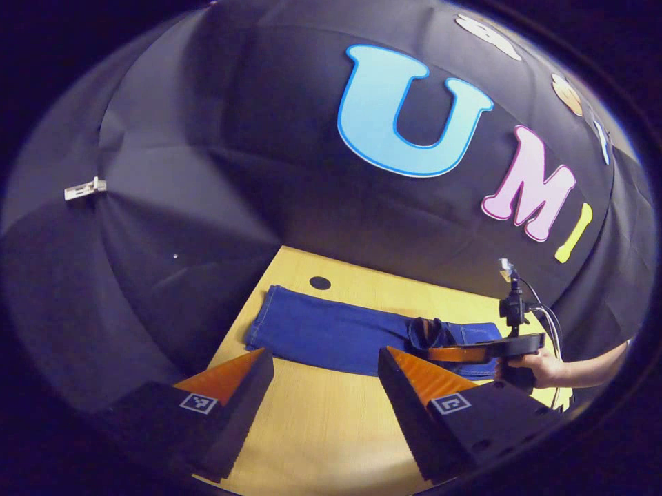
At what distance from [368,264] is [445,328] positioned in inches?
10.48

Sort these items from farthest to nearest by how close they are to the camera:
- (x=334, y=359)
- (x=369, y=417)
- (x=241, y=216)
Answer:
(x=241, y=216)
(x=334, y=359)
(x=369, y=417)

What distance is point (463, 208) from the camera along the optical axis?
1.365 ft

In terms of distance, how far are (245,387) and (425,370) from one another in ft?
0.339

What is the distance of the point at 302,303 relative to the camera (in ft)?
1.395

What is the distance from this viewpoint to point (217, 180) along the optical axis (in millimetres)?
401

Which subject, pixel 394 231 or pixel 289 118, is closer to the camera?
pixel 289 118

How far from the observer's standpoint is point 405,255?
1.729 ft

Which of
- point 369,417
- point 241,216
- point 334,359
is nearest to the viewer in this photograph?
point 369,417

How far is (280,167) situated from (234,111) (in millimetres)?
166

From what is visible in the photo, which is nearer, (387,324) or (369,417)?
(369,417)

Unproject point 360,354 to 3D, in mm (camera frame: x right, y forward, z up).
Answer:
(55, 355, -219)

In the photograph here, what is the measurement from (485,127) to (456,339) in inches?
20.25

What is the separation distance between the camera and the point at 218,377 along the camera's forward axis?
93 millimetres

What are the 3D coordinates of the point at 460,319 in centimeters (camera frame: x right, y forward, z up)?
(35.6, 49.8, -21.9)

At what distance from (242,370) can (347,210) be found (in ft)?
1.323

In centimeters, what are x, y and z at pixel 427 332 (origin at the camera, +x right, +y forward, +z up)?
(20.0, 39.5, -19.7)

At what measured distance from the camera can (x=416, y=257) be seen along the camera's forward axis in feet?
1.731

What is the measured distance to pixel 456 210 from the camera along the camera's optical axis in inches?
16.64

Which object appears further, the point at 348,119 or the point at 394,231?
the point at 394,231

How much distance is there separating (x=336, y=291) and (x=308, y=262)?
0.112 metres

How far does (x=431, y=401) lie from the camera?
0.069 meters

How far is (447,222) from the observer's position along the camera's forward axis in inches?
17.53
